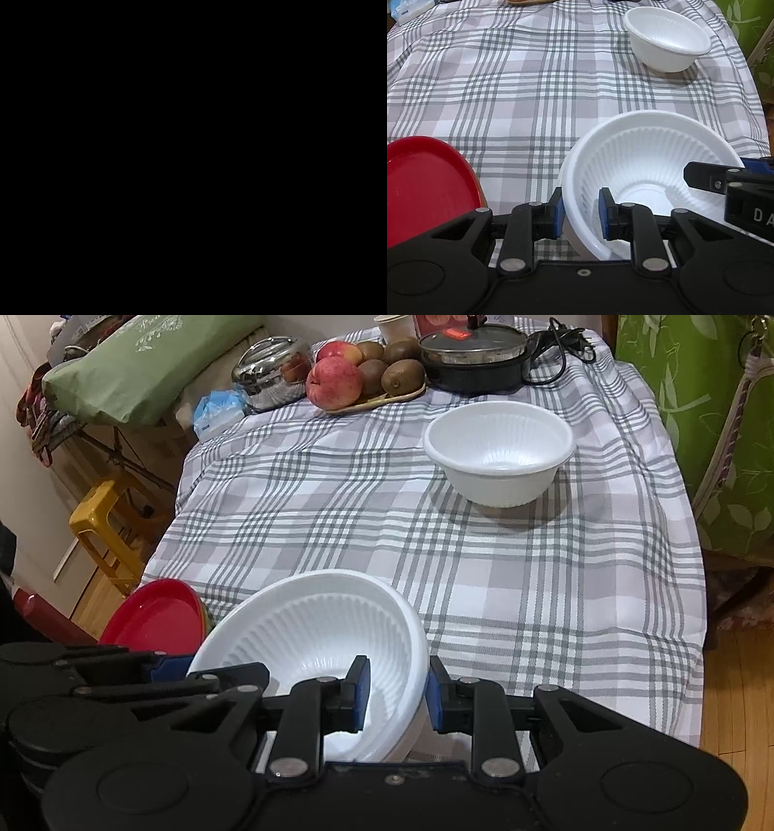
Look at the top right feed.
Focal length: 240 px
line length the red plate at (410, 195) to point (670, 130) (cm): 27.9
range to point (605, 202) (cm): 12.5
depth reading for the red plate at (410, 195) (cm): 22.5
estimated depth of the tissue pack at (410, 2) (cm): 34.3
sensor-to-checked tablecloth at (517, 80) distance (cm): 30.5
